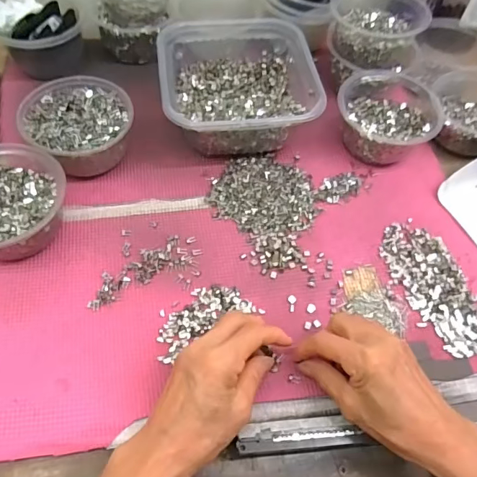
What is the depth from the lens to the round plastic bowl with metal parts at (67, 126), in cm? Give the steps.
Edge pixels: (15, 121), (133, 121)
True size across the line of sight ≈ 13.0 cm
Apparent size = 133 − 15 = 118 px
Focal length ≈ 430 px
Distance from the camera = focal length × true size / apparent size = 430 × 13.0 / 118 = 47.4 cm
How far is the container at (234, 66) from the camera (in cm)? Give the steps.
Edge pixels: (159, 87), (323, 87)
True size across the line of sight ≈ 19.5 cm
Apparent size = 323 − 159 = 164 px
Distance from the camera = focal length × true size / apparent size = 430 × 19.5 / 164 = 51.1 cm
